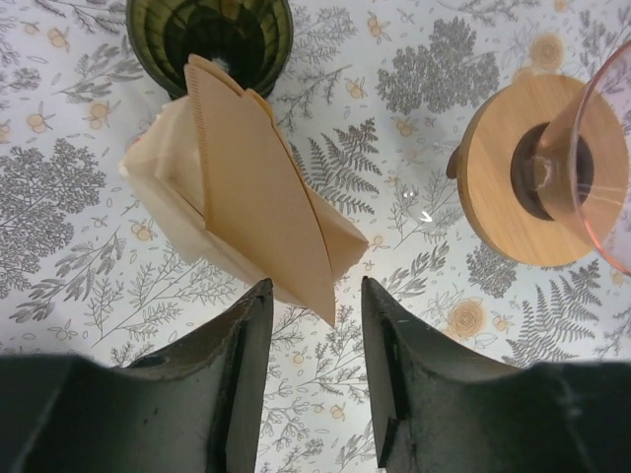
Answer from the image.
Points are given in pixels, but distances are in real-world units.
The distance of point (71, 211) from point (362, 80) is about 11 inches.
The camera depth at point (550, 303) is 16 inches.
Between point (71, 211) and point (427, 301), the more distant from the lens is point (427, 301).
Between point (153, 202) and point (362, 80), the object deeper in the scene is point (362, 80).
The distance from point (427, 301) to point (303, 138) is 8 inches.
Straight-line distance, point (153, 202) to point (550, 303): 16 inches.
Seen from the camera, point (476, 290) lies at a depth of 16 inches.
Point (303, 138) has a depth from the camera of 14 inches.
